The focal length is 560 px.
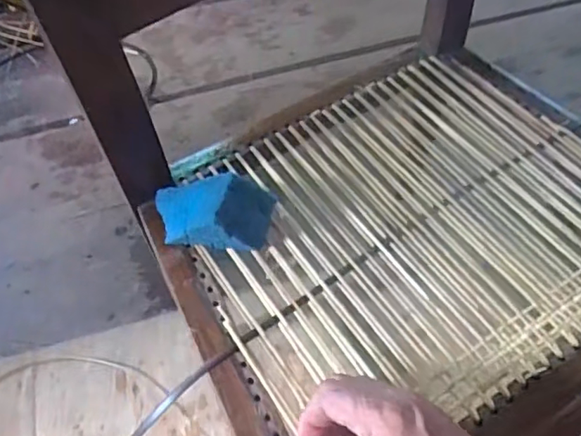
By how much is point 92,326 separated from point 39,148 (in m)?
0.453

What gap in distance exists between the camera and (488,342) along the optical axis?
0.444 metres

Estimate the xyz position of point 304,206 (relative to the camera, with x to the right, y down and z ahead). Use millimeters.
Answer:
(13, -11, 533)

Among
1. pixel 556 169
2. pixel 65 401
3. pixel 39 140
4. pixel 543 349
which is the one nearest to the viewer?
pixel 543 349

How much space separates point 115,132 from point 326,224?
202mm

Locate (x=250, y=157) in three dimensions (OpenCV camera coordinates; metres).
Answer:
(-0.041, -0.062, 0.577)

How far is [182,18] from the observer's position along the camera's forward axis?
1413 millimetres

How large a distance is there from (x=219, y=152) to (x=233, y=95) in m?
0.717

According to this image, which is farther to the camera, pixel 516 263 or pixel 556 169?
pixel 556 169

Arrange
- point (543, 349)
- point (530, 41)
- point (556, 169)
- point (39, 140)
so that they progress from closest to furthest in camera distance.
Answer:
point (543, 349), point (556, 169), point (39, 140), point (530, 41)

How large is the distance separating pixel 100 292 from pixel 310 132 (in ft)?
1.871

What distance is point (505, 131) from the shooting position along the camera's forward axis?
58.8cm

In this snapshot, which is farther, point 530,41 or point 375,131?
point 530,41

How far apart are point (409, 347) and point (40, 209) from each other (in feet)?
2.862

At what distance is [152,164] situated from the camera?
509 mm

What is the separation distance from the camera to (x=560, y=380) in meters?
0.424

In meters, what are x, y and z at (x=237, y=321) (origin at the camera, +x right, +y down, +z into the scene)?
(-0.043, 0.085, 0.460)

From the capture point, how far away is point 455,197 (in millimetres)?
536

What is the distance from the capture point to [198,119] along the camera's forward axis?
3.919 ft

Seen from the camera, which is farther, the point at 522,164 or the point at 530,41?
the point at 530,41

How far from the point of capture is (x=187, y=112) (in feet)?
3.961

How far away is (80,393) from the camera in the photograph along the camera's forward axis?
870mm

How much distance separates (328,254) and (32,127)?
993 mm
